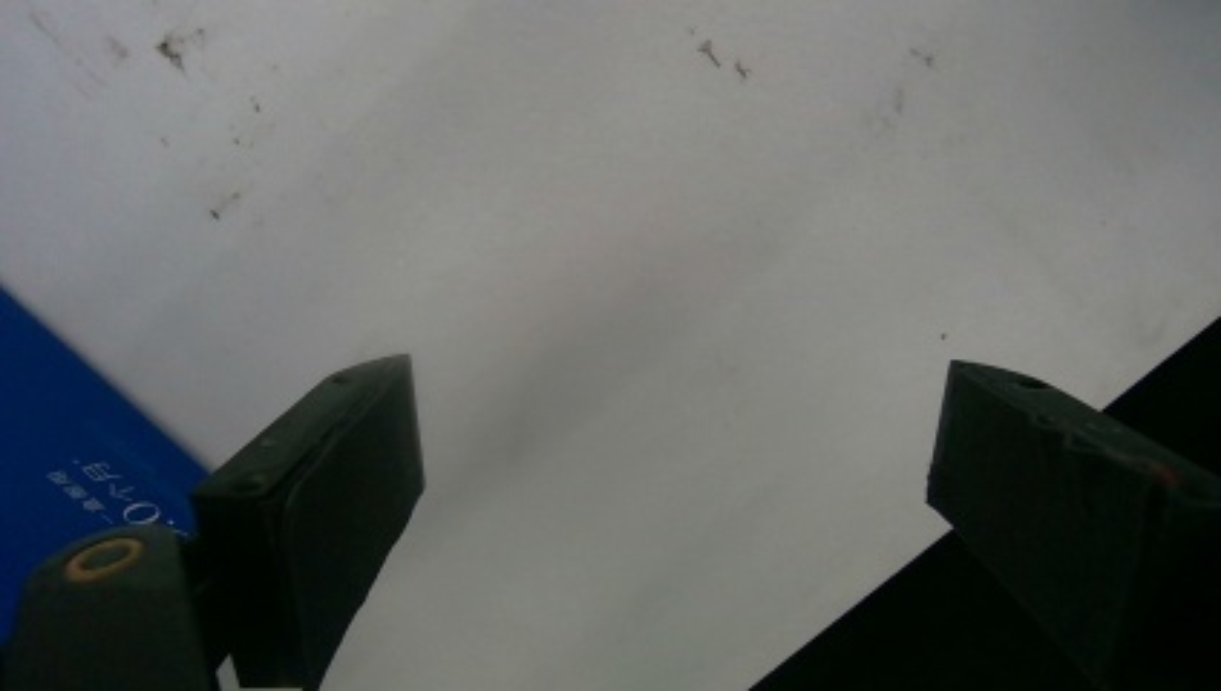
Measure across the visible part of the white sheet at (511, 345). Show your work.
Actual size ≈ 33.1 cm
Endpoints: (73, 345), (1182, 345)
Size in the image = 1182 - 73 = 1109 px
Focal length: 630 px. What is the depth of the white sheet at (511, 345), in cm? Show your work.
Distance = focal length * actual size / size in the image = 630 * 33.1 / 1109 = 18.8 cm
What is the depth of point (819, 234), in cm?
18.0
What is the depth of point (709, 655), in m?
0.205
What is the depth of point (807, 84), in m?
0.172
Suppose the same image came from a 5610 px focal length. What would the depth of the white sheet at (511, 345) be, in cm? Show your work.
Distance = focal length * actual size / size in the image = 5610 * 33.1 / 1109 = 167.4 cm
